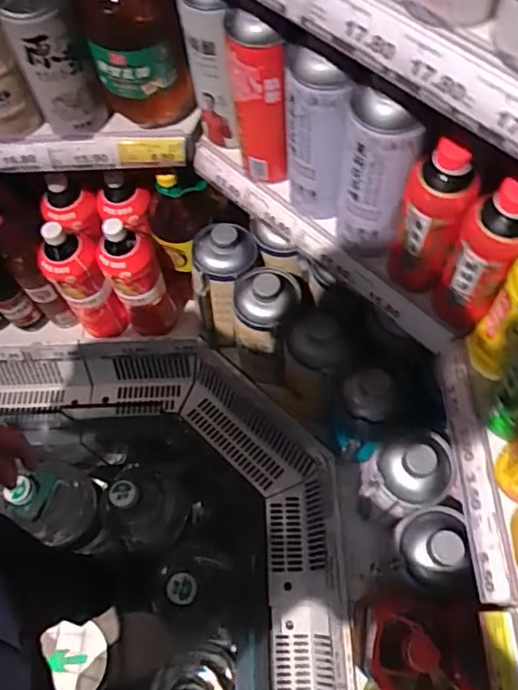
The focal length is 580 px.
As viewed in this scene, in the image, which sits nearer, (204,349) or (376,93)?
(376,93)

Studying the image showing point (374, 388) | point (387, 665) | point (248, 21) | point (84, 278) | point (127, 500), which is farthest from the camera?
point (127, 500)

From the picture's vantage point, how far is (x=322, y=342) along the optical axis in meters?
0.845

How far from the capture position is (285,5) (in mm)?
471

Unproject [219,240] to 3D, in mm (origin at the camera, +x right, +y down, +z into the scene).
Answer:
(-63, -166, 912)

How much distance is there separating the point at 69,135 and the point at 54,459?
27.41 inches

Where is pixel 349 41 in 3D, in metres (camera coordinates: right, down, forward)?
(0.071, -0.238, 0.445)

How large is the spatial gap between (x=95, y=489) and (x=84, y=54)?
0.923 metres

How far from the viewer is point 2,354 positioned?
1110 millimetres

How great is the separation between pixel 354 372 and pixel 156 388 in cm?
49.6

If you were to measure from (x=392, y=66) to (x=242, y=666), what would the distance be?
94.5 centimetres

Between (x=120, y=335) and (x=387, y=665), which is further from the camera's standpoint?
(x=120, y=335)

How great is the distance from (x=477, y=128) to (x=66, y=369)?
922mm

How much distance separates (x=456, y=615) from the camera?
0.711 m

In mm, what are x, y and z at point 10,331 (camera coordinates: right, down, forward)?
(-482, -27, 1124)

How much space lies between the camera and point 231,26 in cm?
57.9

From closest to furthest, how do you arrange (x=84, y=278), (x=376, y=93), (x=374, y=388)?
(x=376, y=93)
(x=374, y=388)
(x=84, y=278)

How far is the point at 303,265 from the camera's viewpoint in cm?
96.2

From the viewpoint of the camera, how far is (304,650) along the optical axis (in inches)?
38.33

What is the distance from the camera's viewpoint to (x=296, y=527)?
1.055 metres

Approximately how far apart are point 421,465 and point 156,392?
600 millimetres

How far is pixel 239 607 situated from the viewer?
1048 mm
